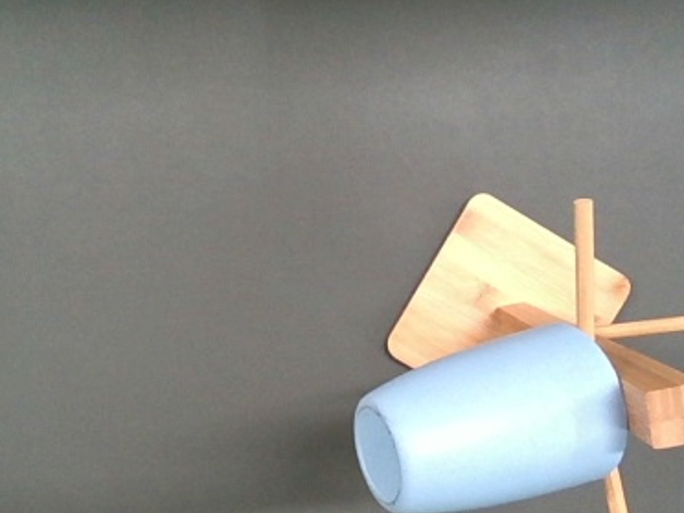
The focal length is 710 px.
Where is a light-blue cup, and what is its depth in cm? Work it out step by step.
Position in the image: (513, 418)
Opposite edges: (358, 458), (620, 389)
Apparent size = √((620 − 358)² + (458 − 389)²) = 271 px
Actual size ≈ 11.9 cm
Distance = focal length × actual size ÷ apparent size = 710 × 11.9 ÷ 271 = 31.2 cm
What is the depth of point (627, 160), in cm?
60.5
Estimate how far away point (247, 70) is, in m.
0.601
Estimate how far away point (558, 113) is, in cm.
60.1
